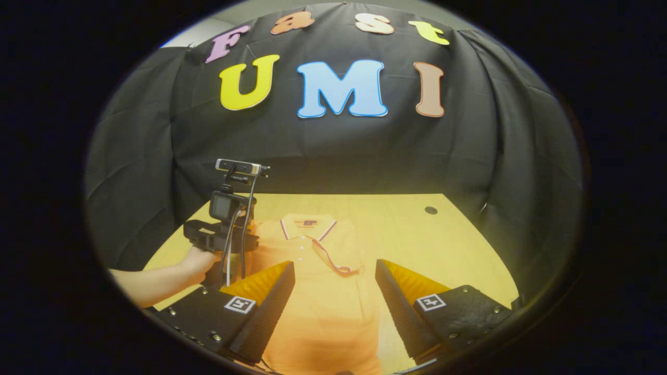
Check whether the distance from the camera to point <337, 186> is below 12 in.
No
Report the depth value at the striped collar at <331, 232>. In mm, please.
454 mm
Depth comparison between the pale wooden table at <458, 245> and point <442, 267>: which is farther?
The pale wooden table at <458, 245>
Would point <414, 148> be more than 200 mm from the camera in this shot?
Yes
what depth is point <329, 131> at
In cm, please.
58.8 cm
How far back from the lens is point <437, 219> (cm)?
49.7 cm
